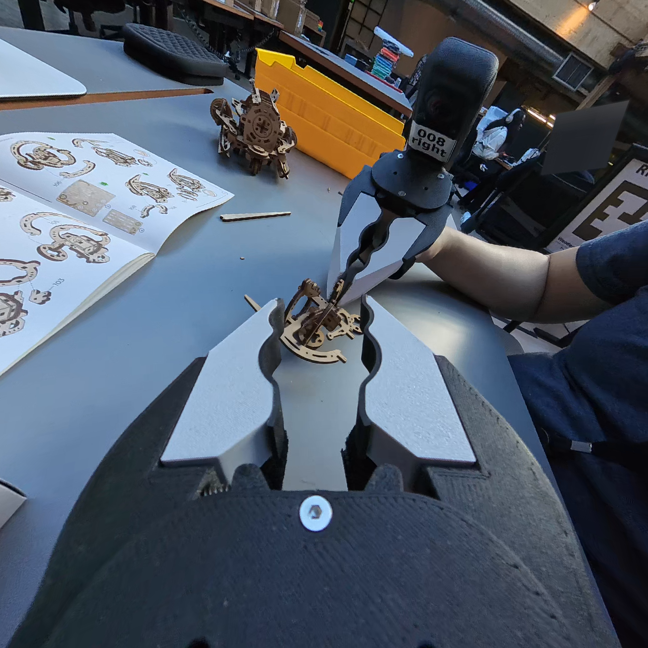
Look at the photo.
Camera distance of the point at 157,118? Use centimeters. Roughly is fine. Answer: 37 cm.
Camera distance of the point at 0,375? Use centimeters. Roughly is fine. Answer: 13 cm.
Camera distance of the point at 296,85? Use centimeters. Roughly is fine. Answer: 45 cm.
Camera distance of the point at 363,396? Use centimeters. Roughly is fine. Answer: 8 cm.
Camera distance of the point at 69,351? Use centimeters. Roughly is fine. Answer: 15 cm.
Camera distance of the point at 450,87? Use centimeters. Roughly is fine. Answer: 18 cm.
